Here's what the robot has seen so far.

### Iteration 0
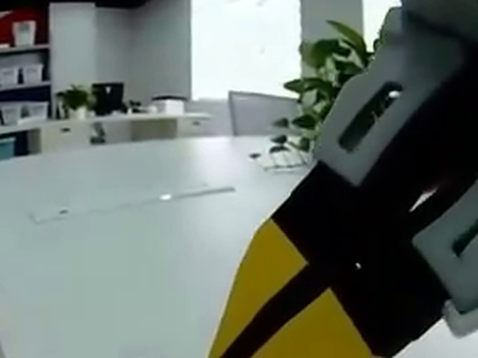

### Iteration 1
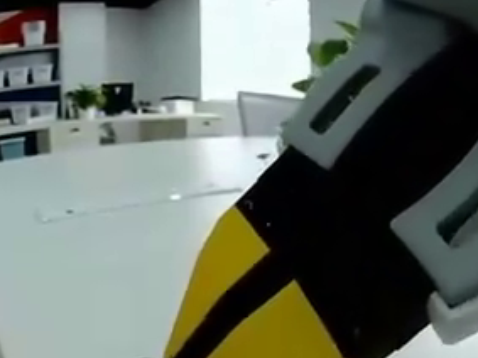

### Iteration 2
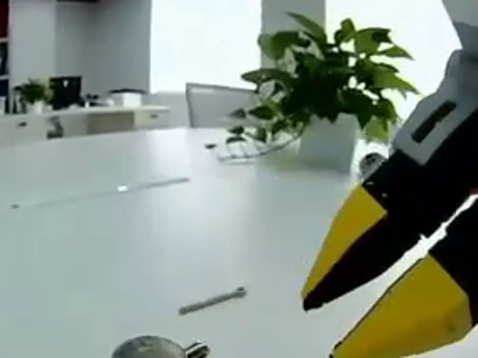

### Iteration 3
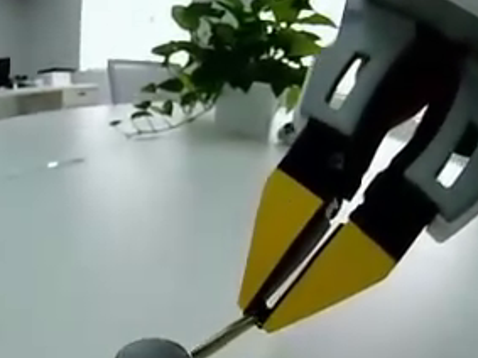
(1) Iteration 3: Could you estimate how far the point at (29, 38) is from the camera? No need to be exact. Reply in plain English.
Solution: Around 4483 mm.
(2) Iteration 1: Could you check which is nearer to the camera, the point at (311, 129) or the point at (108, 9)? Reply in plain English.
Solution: Should be the point at (311, 129).
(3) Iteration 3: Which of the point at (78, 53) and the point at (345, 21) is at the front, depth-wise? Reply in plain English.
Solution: The point at (345, 21), I think.
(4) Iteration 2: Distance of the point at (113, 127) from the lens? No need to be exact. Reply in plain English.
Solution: About 3428 mm from the camera.
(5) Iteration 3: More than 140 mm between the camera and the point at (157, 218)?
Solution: Yes
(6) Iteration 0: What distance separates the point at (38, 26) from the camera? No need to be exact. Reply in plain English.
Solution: I'd say 4389 mm.
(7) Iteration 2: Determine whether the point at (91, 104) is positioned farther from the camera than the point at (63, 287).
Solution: Yes
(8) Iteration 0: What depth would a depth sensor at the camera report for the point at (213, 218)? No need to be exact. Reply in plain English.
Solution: Depth: 406 mm.
